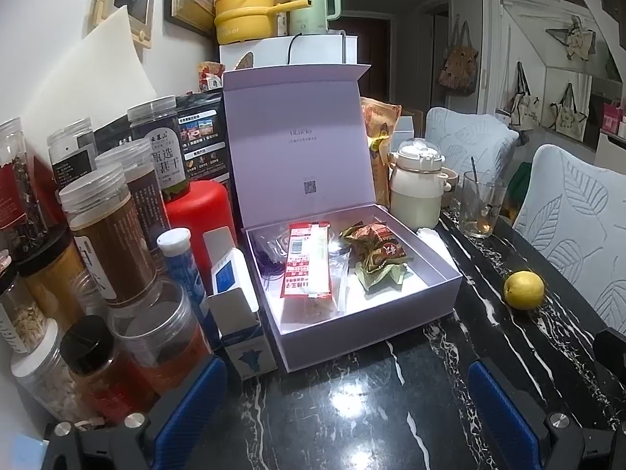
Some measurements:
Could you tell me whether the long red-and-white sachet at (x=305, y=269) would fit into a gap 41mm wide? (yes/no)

No

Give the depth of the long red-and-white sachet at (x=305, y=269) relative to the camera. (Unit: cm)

Roughly 35.4cm from the viewpoint.

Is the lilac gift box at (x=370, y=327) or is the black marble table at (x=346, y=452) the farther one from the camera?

The lilac gift box, it's more distant.

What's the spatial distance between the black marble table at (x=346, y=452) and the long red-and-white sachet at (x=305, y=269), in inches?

About 8.3in, straight-line.

